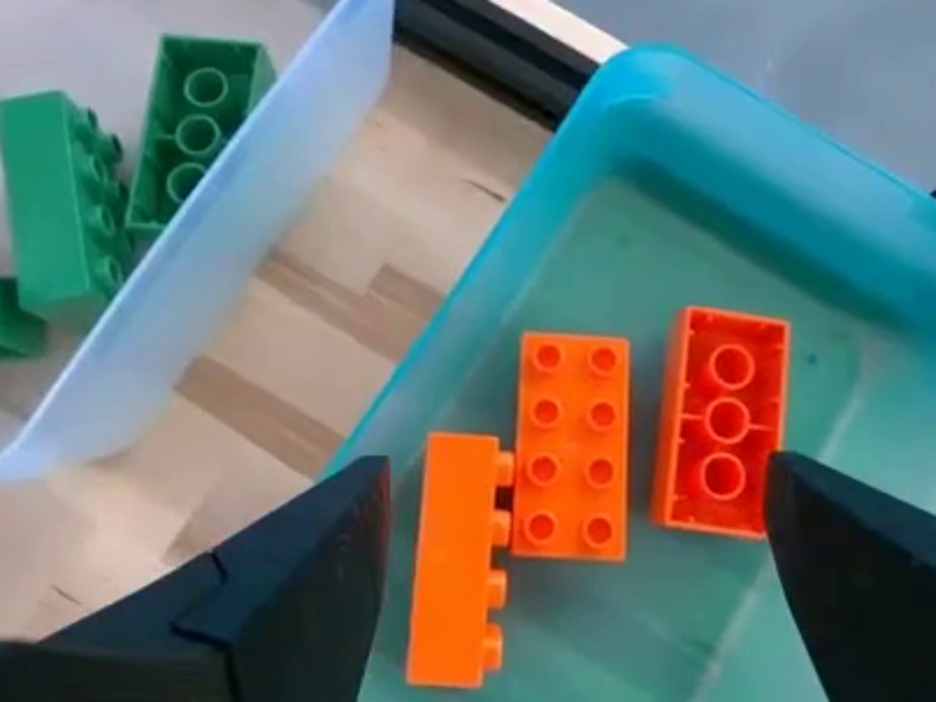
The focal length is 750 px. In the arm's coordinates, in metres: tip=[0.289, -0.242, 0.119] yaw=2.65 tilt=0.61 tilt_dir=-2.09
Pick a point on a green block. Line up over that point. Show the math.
Green block: pixel (61, 154)
Spot straight below the gripper: (544, 514)
Error right in the picture ≈ -0.139 m
Error up in the picture ≈ 0.098 m
Picture right, in the arm's axes = (cos(yaw), sin(yaw)) = (cos(2.65), sin(2.65)) = (-0.882, 0.472)
Picture up, in the arm's axes = (-sin(yaw), cos(yaw)) = (-0.472, -0.882)
Move = error right * picture right + error up * picture up = -0.139 * (-0.882, 0.472) + 0.098 * (-0.472, -0.882) = (0.076, -0.152) m
Target = tip + move = (0.289, -0.242) + (0.076, -0.152) = (0.365, -0.394) m
Distance to move = sqrt(0.076^2 + (-0.152)^2) = 0.170 m
Lined up already (within 0.02 m)? 0.170 >= 0.02, so no
